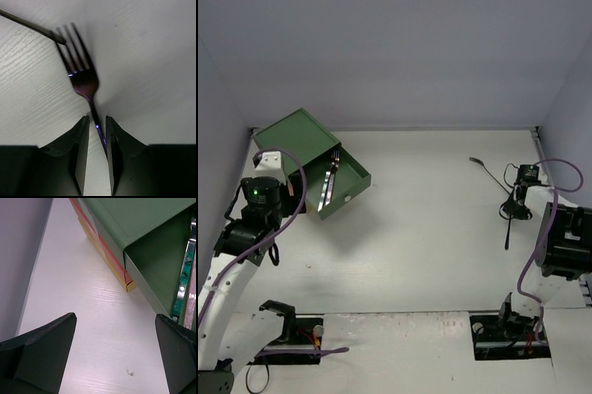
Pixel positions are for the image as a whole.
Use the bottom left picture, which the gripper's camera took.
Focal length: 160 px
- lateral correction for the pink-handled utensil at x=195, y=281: right 114mm
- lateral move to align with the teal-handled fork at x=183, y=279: right 97mm
